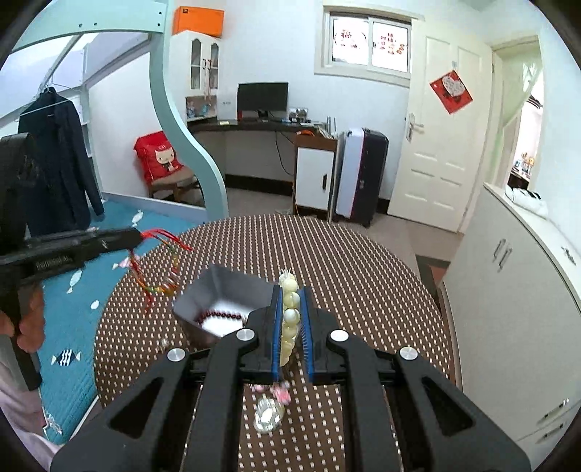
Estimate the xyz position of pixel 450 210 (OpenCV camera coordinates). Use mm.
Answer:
(1593, -265, 1805)

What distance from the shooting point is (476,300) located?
0.775m

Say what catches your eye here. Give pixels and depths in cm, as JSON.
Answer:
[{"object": "tray", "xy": [225, 287], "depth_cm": 30.7}]

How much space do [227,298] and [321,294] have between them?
14.6 cm

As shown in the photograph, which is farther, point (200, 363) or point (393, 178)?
point (393, 178)

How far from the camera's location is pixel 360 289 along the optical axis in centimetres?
35.0

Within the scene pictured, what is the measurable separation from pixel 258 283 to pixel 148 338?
0.183 m

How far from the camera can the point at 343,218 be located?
1903 millimetres

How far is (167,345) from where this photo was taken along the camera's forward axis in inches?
9.52

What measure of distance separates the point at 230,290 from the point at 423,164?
6.724ft

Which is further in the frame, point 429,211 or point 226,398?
point 429,211

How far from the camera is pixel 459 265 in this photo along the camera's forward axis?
40.41 inches

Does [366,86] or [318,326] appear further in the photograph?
[366,86]

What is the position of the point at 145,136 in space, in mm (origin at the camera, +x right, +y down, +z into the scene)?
(-1200, -833, 1434)

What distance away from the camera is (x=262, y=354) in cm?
7.1

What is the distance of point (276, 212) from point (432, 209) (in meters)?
1.537

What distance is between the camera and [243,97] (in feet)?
6.109

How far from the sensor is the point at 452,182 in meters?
1.664
